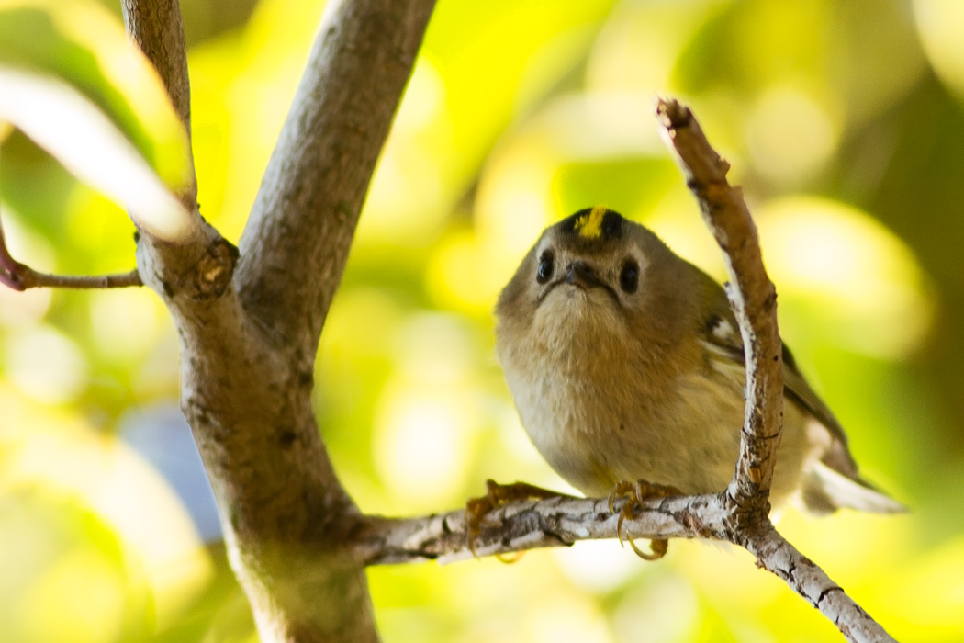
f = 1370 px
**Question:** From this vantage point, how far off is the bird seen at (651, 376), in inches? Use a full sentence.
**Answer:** The z-distance from the camera to the bird seen at (651, 376) is 8in.

